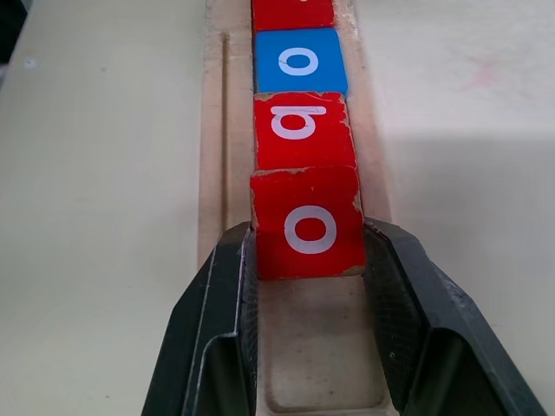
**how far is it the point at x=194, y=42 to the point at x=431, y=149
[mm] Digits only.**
98

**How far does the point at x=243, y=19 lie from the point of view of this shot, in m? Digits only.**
0.134

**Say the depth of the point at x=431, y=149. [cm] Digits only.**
11.4

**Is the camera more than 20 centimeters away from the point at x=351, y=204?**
no

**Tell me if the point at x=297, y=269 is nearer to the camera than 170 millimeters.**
yes

